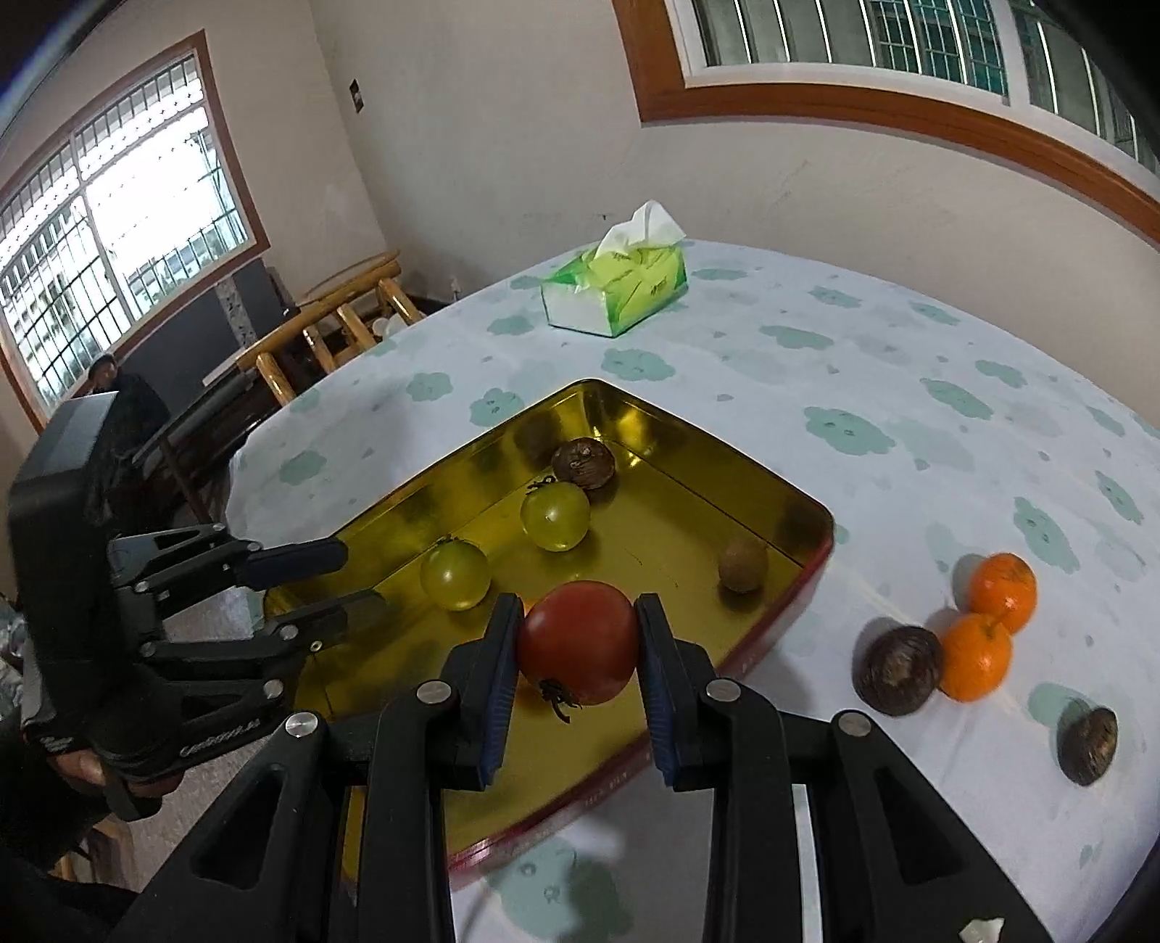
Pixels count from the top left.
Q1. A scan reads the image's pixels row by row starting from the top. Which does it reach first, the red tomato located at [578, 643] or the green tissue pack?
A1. the green tissue pack

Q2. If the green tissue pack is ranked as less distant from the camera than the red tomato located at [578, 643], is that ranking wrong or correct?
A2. wrong

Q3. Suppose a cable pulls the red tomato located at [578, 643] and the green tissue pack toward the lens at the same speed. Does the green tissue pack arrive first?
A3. no

